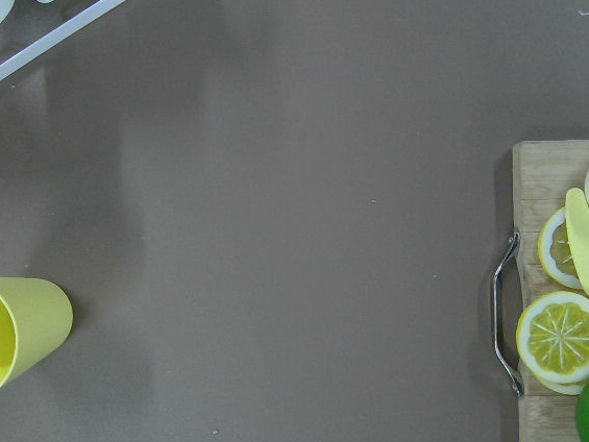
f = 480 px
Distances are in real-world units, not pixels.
Input: So how far is point (255, 425) from point (521, 397)?
Output: That's roughly 7.4 inches.
Input: Which has the larger depth value, point (581, 228) or point (15, 150)?
Output: Farther: point (15, 150)
Input: How far apart, point to point, are point (435, 220) and point (15, 150)?
Output: The distance is about 12.6 inches.
Input: At what distance from the camera does point (435, 220) appear?
Output: 13.7 inches or so.
Input: What depth would a depth sensor at the camera report for point (63, 437)?
Output: The depth is 14.3 inches.
Input: What's the camera depth reading for point (255, 425)?
Output: The depth is 13.9 inches.
